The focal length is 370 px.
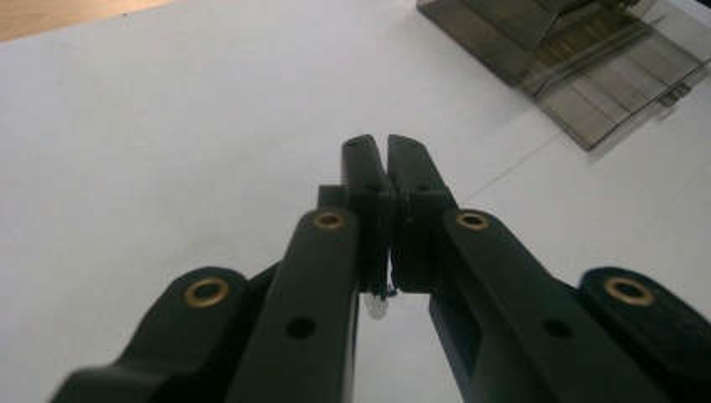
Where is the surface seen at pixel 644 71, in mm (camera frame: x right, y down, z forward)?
(291, -131, 363)

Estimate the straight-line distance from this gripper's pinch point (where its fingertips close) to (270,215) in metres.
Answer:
0.133

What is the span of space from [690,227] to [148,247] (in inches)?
14.56

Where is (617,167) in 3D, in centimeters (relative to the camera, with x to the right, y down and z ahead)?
(21.0, -2.8, 28.9)

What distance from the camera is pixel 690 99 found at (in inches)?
13.74

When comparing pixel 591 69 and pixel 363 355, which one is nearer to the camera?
pixel 363 355

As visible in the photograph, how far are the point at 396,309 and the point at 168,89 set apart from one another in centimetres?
22.6

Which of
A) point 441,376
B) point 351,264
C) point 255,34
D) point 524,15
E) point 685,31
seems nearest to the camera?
point 351,264

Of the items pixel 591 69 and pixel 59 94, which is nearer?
pixel 59 94

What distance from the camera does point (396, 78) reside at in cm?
30.9

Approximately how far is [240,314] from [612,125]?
35.8 cm

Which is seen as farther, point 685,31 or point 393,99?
point 685,31

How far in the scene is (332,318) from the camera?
2.15 inches

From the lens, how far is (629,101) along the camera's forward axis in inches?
13.16

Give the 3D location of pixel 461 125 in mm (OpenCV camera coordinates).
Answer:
(85, -61, 291)

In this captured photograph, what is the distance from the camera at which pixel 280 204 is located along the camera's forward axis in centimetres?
23.2

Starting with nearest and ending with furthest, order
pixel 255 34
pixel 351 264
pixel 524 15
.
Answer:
pixel 351 264 → pixel 524 15 → pixel 255 34

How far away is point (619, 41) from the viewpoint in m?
0.385

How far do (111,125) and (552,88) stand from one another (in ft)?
1.175

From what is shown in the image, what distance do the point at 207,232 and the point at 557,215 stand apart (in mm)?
235

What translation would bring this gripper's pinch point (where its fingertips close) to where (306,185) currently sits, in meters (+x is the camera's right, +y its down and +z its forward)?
(-0.038, -0.006, 0.134)

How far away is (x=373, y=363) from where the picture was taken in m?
0.190

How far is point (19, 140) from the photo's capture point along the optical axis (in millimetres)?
230

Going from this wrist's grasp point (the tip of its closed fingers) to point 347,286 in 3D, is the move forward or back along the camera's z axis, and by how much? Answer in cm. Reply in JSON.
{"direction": "back", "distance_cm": 4.6}

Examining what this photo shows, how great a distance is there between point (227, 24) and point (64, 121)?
0.151 metres

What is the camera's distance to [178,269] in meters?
0.202

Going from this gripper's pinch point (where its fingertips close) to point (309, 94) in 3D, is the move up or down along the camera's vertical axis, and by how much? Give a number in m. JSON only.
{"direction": "up", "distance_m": 0.079}
